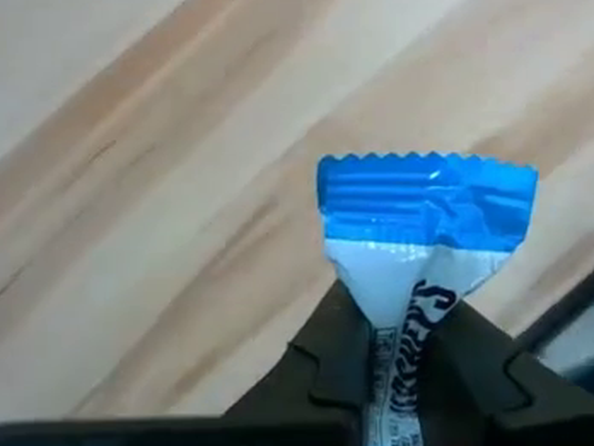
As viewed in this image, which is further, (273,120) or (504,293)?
(504,293)

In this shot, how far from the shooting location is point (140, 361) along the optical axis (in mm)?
171

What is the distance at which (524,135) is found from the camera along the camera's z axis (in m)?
0.179

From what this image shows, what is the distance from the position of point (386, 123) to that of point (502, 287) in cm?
9.3

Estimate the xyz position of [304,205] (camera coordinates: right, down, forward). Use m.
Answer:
(0.003, -0.005, 0.163)

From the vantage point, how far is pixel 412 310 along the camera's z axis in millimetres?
82

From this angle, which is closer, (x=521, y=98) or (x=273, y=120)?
(x=273, y=120)

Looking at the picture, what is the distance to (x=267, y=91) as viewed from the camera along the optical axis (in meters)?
0.143

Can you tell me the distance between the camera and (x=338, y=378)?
0.219ft

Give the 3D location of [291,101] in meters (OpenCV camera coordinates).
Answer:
(-0.001, -0.032, 0.146)

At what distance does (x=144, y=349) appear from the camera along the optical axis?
16.9 cm

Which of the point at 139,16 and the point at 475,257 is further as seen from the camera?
the point at 139,16

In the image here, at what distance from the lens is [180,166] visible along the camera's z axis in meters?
0.145

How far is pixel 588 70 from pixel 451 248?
134 millimetres

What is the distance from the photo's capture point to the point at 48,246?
14.4 cm

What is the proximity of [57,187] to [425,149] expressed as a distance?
4.06 inches

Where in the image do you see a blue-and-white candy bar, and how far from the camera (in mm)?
(419,243), 78 mm

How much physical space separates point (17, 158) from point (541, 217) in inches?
6.73
